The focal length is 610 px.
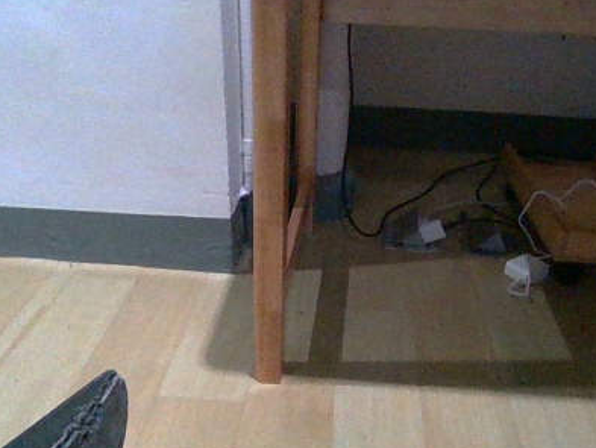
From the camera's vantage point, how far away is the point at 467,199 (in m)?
1.380

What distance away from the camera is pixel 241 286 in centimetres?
105.4

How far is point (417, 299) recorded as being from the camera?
102.0cm

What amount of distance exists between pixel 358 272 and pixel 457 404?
1.174 ft

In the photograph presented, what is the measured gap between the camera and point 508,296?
3.381ft

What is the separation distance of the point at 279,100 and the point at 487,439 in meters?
0.482

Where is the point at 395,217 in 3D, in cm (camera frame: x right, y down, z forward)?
(20.8, -1.2, 129.5)

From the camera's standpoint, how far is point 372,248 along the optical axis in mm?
1183

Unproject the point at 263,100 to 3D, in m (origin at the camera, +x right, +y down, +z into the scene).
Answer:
(-0.037, -0.130, 0.659)

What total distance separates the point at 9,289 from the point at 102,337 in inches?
9.31

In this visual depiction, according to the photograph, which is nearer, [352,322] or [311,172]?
[352,322]

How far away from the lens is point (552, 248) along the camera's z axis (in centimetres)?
106.3

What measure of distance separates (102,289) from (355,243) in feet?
1.579

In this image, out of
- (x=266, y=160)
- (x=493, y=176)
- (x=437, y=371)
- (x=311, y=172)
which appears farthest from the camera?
(x=493, y=176)

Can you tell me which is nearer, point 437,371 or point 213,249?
point 437,371

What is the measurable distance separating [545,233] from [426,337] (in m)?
0.352

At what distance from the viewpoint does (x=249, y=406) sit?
2.590ft

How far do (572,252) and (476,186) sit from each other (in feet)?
1.450

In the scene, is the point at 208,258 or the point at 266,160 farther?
the point at 208,258

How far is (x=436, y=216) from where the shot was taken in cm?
130.7

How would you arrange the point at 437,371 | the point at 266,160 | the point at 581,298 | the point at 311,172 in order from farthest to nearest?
the point at 311,172 > the point at 581,298 > the point at 437,371 > the point at 266,160

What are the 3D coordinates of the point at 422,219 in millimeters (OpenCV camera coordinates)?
(263, -8, 1280)

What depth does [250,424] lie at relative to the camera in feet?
2.487
